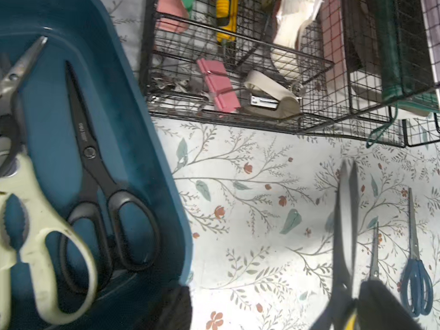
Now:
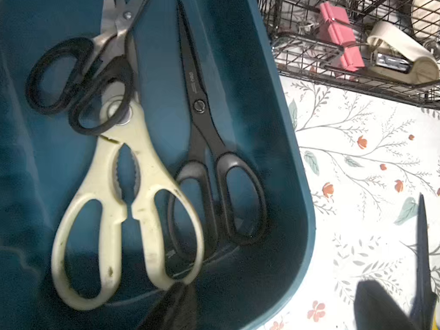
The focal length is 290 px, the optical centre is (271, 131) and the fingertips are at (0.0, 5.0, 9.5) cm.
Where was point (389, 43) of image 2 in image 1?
[260, 87]
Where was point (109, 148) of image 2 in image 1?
out of view
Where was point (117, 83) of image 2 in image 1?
[3, 139]
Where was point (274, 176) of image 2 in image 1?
[161, 206]
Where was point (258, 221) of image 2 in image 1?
[152, 248]
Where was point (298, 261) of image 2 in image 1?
[178, 279]
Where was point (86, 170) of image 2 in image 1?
out of view
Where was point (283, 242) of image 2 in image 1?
[171, 262]
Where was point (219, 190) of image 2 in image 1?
[112, 224]
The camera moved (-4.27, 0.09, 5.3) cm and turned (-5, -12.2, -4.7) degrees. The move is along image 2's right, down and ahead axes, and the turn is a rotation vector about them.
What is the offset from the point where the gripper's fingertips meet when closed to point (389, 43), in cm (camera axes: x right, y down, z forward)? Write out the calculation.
In image 1: (260, 87)
Lens distortion: small
Without the rotation = (260, 87) rotated by (5, 12.2, 4.7) degrees = (327, 61)
Shift in x = 327 − 389 = -62 px
Pixels from centre = 327 − 271 = 56 px
Depth = (focal length × move right − pixels from centre × move ahead) / shift = (290 × (-4.27) − 56 × 5.3) / (-62) = (-1238.3 − 296.8) / (-62) = -1535.1 / (-62) = 24.8 cm
Right of the camera ≈ 10.1 cm
Down from the camera ≈ -7.0 cm
From the fingertips = (right, down, depth) − fingertips = (10.1, -7.0, 24.8) − (0.0, 5.0, 9.5) = (10.1, -12.0, 15.3) cm
Between the fingers? no
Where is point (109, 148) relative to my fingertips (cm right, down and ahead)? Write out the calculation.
In image 1: out of view, so can't triangulate
Estimated depth ≈ 18.4 cm
Right of the camera = (x − centre x) × depth / focal length = (109 − 271) × 18.4 / 290 = -10.3 cm
Down from the camera = (y − centre y) × depth / focal length = (148 − 131) × 18.4 / 290 = 1.1 cm
From the fingertips = (right, down, depth) − fingertips = (-10.3, 1.1, 18.4) − (0.0, 5.0, 9.5) = (-10.3, -3.9, 8.9) cm
Between the fingers? no
